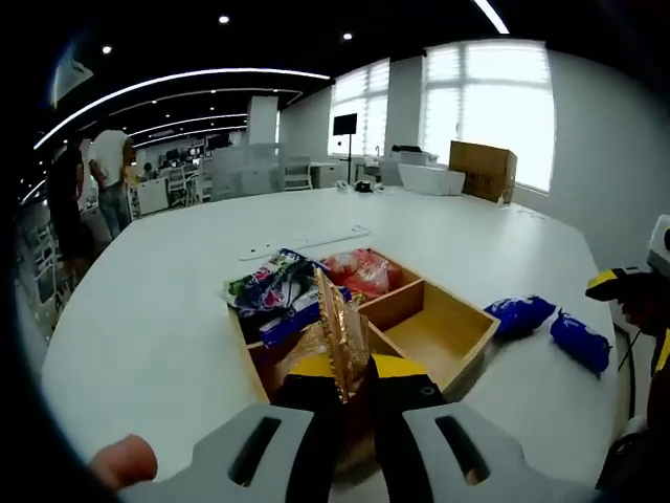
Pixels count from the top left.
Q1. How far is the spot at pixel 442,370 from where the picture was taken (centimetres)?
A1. 17.0 cm

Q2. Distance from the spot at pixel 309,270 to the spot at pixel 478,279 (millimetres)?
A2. 289 mm

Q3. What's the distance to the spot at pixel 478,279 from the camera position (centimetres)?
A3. 33.2 cm

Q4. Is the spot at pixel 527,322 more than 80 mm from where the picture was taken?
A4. yes

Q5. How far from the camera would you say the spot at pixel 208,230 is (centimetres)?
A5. 47.9 cm

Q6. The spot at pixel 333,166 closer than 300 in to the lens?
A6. yes

